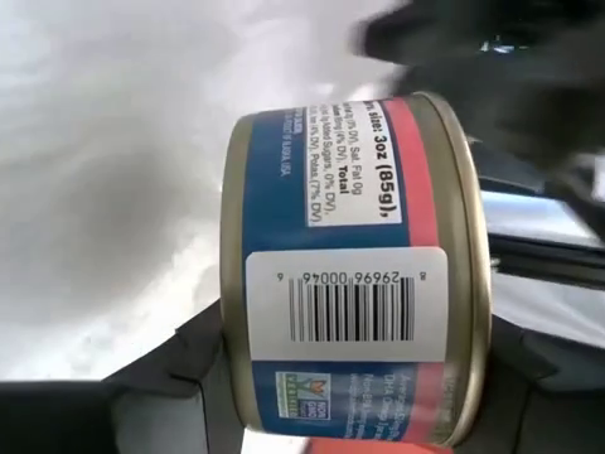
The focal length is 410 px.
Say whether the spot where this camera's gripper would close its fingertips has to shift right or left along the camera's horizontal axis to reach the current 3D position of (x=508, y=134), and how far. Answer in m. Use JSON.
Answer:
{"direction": "right", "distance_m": 0.065}

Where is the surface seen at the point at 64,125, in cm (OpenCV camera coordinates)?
(-5.5, -2.4, 9.3)

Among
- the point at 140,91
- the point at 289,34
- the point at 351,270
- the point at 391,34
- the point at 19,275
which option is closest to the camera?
the point at 351,270

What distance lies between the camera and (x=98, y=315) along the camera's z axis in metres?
0.110

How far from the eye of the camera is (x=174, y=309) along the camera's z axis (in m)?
0.138

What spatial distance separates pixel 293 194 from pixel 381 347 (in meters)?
0.029

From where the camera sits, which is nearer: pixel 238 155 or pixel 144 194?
pixel 238 155

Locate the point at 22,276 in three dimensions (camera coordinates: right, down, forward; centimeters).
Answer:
(-6.3, 1.1, 9.0)

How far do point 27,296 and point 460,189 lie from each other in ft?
0.311

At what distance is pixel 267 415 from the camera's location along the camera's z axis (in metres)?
0.072

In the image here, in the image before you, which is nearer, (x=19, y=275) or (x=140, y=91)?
(x=19, y=275)

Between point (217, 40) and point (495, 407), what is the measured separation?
0.131m

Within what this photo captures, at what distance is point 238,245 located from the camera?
0.221ft

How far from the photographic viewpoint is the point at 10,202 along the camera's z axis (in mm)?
85

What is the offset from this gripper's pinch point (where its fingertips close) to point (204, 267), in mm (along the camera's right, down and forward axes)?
(-45, -5, 41)

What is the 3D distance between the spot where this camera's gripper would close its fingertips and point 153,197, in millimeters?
62

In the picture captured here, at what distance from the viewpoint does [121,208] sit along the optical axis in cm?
11.2

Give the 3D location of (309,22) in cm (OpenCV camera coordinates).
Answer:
(0.3, -9.8, 19.6)

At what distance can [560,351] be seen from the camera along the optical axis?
0.067 metres

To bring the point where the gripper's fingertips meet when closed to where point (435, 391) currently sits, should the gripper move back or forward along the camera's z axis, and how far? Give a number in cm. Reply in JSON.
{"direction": "back", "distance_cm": 4.2}

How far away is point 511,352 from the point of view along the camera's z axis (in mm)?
66

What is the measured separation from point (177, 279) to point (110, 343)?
0.098 feet

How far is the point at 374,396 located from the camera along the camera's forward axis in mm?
69

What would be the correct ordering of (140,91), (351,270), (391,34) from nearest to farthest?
(351,270) < (140,91) < (391,34)

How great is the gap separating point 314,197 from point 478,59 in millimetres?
99

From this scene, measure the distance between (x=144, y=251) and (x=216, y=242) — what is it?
0.036 meters

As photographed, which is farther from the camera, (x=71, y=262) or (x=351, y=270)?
(x=71, y=262)
